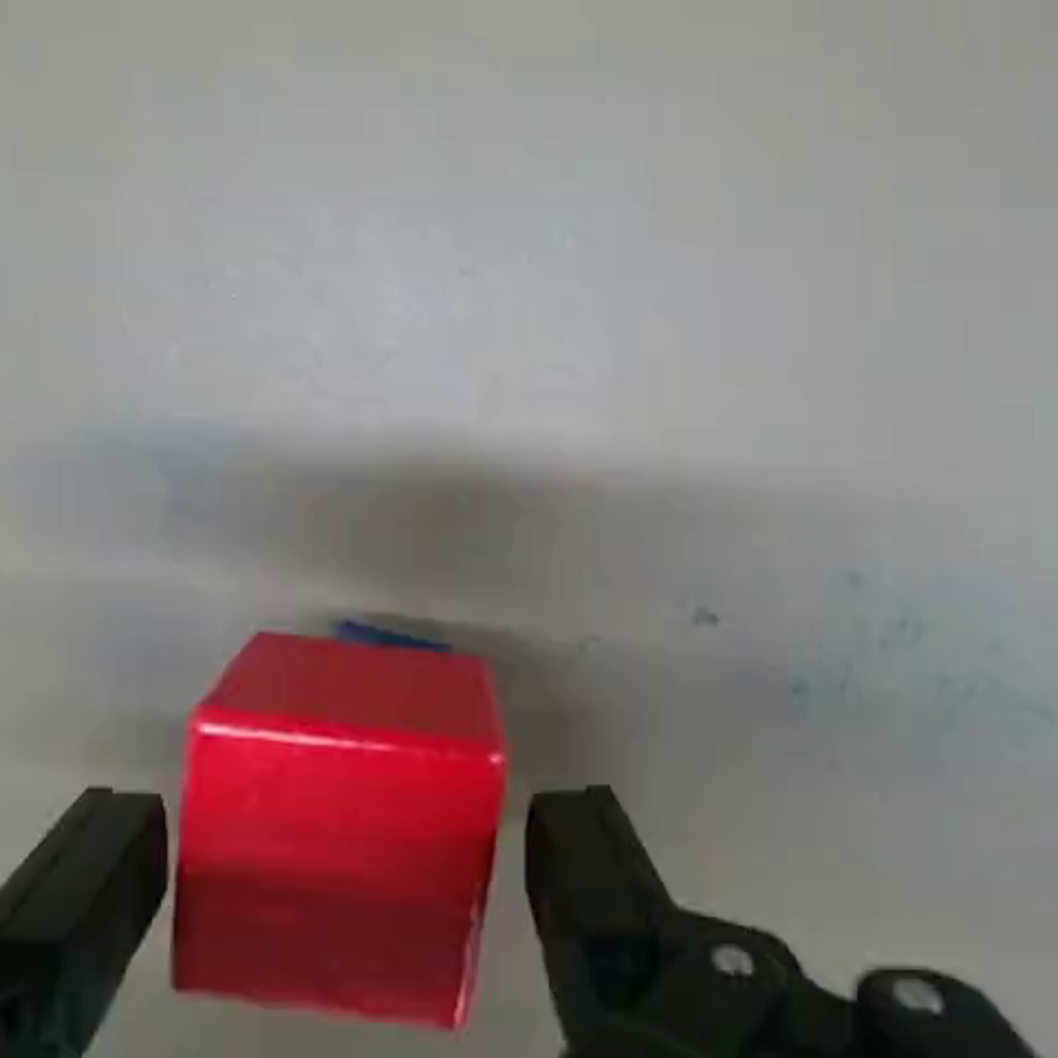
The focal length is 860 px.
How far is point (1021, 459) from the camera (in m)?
0.22
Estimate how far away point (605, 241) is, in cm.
21.4
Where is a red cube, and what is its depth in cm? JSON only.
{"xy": [347, 761], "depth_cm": 12.3}
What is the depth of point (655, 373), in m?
0.22
